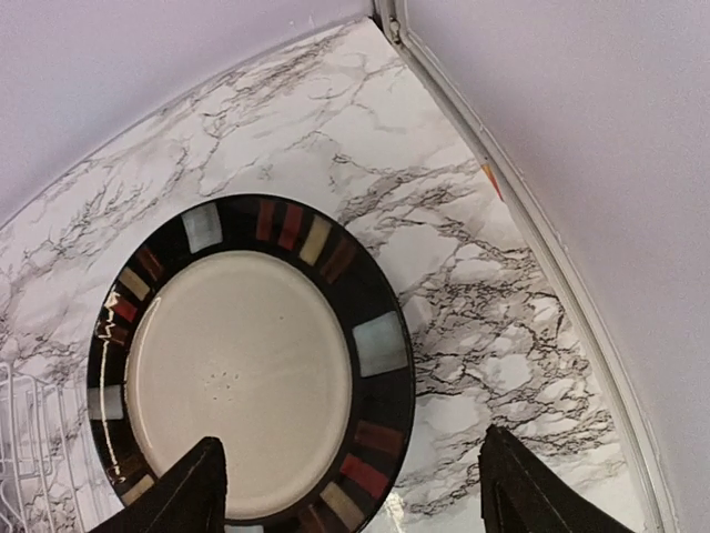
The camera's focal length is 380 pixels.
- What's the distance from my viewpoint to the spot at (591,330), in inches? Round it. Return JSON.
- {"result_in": 8}
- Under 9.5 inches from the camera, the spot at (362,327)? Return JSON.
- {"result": true}
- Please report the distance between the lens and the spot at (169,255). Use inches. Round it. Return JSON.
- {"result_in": 9}
